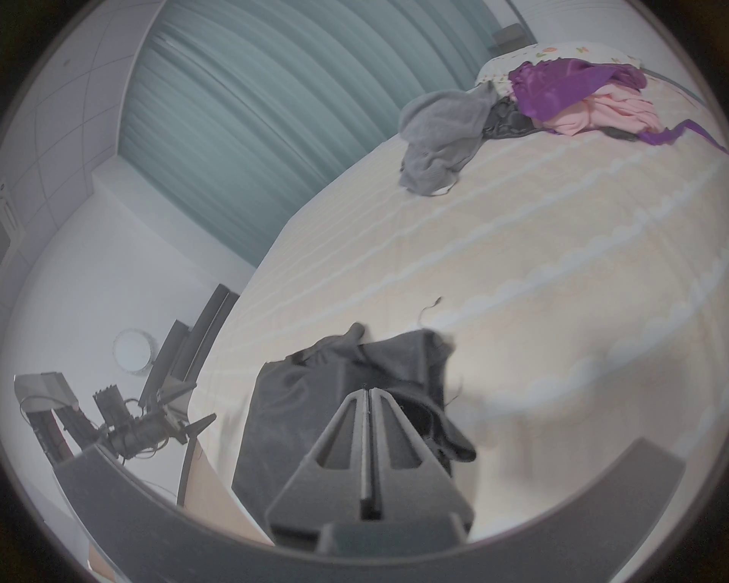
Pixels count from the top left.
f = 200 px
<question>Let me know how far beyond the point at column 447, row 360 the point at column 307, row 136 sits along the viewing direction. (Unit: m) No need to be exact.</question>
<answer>1.05m</answer>
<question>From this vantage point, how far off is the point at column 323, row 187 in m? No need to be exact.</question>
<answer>1.52m</answer>
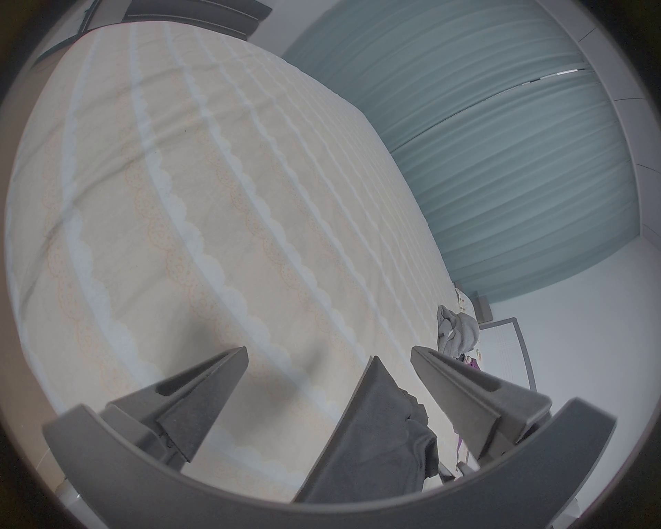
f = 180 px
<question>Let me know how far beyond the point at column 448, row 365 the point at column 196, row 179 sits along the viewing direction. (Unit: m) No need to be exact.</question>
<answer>0.06m</answer>
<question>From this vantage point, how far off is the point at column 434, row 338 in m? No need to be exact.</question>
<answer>0.44m</answer>
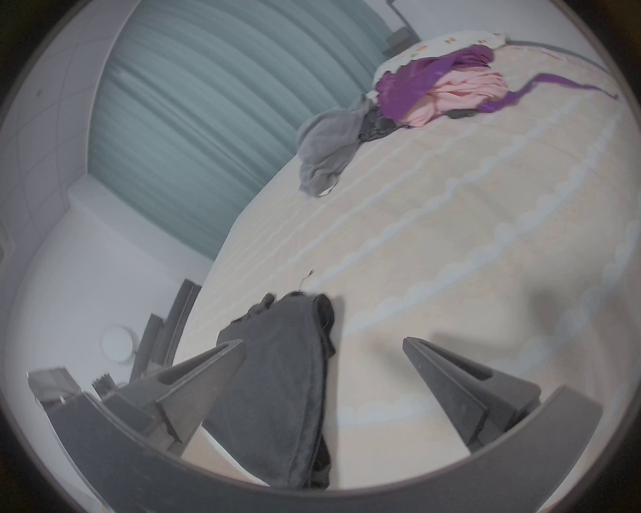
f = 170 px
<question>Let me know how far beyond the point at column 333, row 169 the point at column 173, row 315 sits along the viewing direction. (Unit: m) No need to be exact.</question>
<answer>1.37m</answer>
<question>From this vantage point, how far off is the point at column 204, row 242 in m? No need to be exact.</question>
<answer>2.19m</answer>
